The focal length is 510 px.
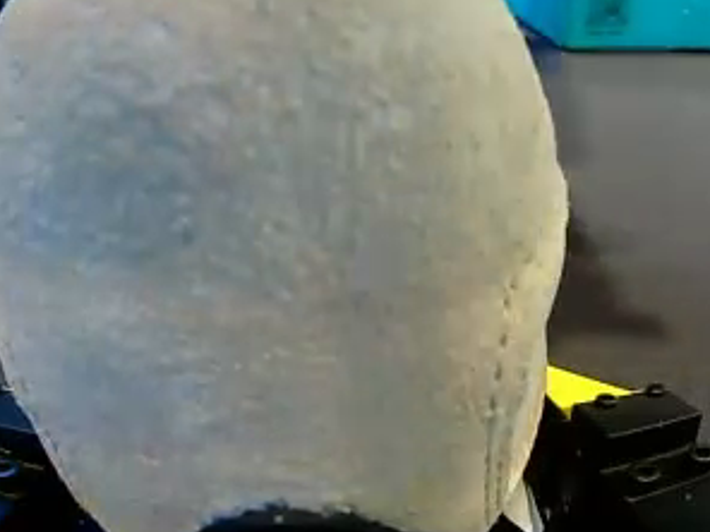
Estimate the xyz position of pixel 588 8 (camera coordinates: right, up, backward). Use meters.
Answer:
(0.179, 0.184, -0.312)

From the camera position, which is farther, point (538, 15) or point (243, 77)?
point (538, 15)

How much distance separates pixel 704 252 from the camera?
0.164 metres

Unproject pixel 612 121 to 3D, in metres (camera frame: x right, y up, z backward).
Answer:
(0.146, 0.075, -0.248)

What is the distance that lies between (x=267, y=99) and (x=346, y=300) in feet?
0.068

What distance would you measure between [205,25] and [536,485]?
9.5 centimetres

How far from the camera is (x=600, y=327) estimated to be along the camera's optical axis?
14.6cm

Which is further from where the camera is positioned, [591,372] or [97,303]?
[591,372]

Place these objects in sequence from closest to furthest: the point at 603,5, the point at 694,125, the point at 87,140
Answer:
the point at 87,140
the point at 694,125
the point at 603,5

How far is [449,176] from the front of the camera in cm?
4.9

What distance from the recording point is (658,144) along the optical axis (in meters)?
0.226

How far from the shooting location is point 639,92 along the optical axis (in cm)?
27.7

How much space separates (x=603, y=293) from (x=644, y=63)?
265 millimetres

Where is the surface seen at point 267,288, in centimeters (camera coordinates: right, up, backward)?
(-0.8, -0.2, -4.9)

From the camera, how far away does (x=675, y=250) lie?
0.167 metres

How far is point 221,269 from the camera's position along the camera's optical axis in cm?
4.8

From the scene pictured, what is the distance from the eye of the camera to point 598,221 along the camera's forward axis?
184 mm

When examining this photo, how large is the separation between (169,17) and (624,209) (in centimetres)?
19.7

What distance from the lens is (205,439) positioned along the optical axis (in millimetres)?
52

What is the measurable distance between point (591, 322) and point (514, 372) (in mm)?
104

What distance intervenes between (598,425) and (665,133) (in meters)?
0.231

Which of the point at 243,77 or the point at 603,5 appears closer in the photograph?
the point at 243,77

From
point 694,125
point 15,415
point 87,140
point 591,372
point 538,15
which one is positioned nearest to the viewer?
point 87,140
